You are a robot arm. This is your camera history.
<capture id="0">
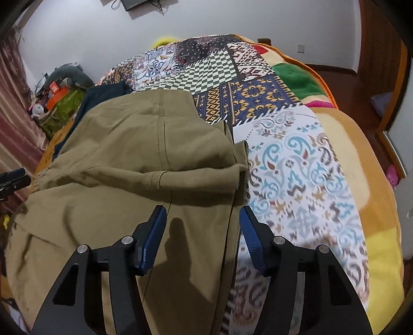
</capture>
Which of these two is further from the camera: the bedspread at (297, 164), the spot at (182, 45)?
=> spot at (182, 45)
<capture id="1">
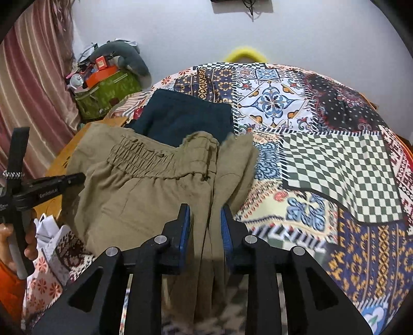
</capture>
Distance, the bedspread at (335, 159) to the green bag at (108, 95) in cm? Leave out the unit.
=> 143.5
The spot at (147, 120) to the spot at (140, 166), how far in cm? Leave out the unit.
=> 12.1
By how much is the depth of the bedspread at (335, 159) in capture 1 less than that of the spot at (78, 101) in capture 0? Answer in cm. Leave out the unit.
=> 96.7
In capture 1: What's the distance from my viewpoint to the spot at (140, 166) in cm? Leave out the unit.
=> 20.7
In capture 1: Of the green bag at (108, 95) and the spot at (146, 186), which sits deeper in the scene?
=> green bag at (108, 95)
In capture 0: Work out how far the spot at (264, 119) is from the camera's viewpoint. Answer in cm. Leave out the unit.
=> 17.7
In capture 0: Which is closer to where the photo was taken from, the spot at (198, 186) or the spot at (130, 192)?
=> spot at (198, 186)
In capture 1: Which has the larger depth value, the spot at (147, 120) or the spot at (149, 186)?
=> spot at (147, 120)
